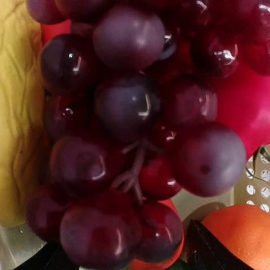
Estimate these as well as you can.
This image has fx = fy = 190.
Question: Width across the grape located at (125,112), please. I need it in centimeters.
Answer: It measures about 1.8cm.

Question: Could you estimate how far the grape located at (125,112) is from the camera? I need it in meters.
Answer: Looks like 0.048m.

